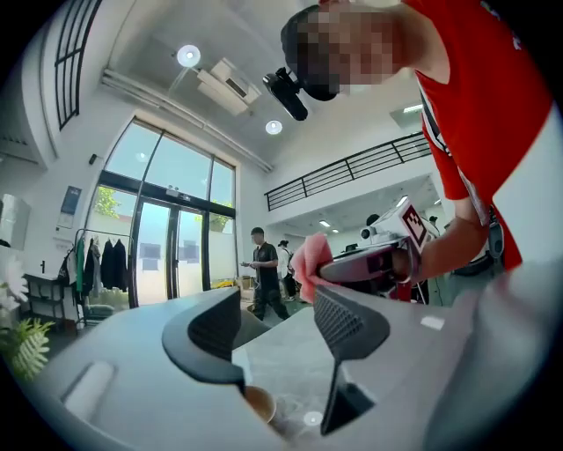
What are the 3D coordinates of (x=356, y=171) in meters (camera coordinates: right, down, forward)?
(2.325, -1.584, 3.545)

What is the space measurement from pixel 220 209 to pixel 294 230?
4.040 meters

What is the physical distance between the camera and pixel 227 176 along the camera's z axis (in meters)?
4.236

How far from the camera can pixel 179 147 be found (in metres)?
2.855

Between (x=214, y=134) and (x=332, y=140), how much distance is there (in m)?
3.914

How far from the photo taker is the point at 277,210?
4794mm

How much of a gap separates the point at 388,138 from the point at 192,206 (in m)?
6.026

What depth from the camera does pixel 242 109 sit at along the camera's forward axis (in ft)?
10.156

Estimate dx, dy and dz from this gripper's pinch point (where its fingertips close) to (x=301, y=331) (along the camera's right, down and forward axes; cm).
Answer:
(8.6, 42.7, 37.9)

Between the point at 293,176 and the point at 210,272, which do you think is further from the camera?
the point at 293,176

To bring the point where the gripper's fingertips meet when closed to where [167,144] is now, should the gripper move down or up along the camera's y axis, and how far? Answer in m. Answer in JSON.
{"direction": "up", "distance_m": 2.156}

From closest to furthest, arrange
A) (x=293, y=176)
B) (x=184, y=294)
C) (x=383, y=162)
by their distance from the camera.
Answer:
(x=184, y=294) < (x=383, y=162) < (x=293, y=176)

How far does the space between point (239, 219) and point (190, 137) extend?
284.6 cm

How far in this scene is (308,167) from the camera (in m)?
4.420

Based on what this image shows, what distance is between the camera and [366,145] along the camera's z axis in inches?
135.01

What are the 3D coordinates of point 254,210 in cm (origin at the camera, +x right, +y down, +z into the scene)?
(-88.1, -43.6, 453.9)

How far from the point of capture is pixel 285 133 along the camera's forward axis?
495.1 cm

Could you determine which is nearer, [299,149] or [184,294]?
[184,294]

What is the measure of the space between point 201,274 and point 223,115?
5017 millimetres

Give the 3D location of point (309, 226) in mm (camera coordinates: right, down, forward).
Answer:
(1524, 174, 6815)

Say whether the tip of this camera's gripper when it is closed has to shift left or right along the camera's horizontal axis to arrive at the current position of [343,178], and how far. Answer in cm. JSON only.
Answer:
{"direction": "right", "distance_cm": 195.0}

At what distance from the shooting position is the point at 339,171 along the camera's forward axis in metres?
3.814

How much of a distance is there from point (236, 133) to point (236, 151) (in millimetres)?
771

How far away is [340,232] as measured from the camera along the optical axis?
7403mm

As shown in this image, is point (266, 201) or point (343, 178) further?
point (266, 201)

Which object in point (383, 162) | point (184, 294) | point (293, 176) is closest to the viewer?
point (184, 294)

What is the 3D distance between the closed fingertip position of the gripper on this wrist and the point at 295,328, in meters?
0.610
